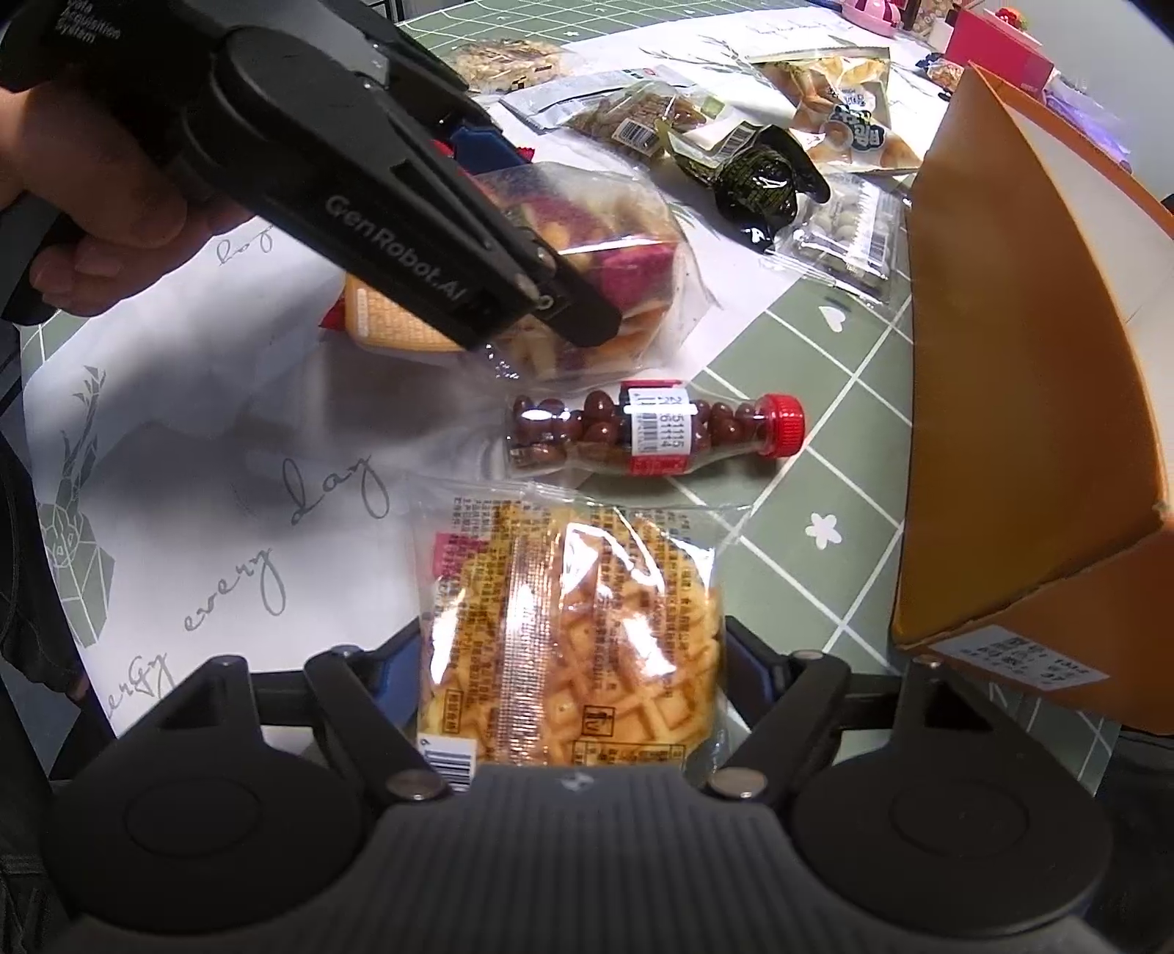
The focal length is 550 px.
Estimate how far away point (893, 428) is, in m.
0.196
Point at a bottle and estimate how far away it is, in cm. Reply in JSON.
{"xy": [646, 428], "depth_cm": 15.9}
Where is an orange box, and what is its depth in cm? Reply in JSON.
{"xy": [1037, 558], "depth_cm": 9.6}
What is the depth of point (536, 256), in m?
0.122
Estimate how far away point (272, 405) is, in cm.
19.2
